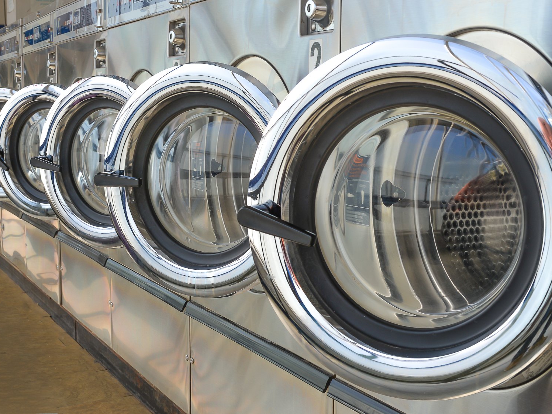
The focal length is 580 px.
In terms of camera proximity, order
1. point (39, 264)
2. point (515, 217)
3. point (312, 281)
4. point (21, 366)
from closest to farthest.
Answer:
point (515, 217)
point (312, 281)
point (21, 366)
point (39, 264)

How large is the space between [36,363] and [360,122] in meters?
1.93

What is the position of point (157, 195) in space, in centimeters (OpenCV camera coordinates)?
(-30, -3, 148)

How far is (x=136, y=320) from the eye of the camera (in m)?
1.98

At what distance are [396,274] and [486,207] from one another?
0.66ft

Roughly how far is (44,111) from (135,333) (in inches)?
42.1

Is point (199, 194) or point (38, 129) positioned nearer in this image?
point (199, 194)

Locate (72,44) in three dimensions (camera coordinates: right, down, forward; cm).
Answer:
(-78, -62, 222)

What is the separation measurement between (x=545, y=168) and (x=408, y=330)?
12.6 inches

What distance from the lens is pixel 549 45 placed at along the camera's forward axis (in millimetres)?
785

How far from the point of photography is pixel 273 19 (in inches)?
49.4

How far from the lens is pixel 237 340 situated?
1.45m

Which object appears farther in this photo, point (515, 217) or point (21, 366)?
point (21, 366)

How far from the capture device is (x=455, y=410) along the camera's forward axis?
96 cm

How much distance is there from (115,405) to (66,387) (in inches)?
9.5

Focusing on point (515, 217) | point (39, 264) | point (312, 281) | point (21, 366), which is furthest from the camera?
point (39, 264)

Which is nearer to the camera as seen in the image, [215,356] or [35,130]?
[215,356]

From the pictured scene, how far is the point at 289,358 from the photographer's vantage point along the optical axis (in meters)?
1.30

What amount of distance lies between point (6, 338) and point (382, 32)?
7.48ft

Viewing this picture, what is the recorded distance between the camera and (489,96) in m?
0.71

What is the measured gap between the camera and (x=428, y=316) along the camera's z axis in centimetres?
89

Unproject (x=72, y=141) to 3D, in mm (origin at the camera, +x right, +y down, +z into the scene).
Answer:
(-670, -217, 1904)

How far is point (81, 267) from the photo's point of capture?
2405mm
